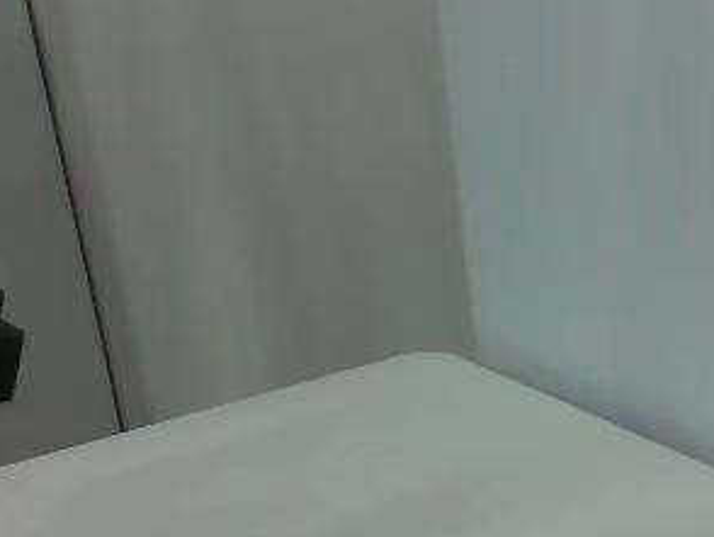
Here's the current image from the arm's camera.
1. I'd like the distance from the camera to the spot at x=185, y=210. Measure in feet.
5.4
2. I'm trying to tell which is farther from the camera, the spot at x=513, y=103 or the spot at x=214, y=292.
spot at x=214, y=292
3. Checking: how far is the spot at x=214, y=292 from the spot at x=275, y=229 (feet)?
0.7
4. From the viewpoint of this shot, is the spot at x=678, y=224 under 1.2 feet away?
No.
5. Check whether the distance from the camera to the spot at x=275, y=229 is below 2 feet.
No.
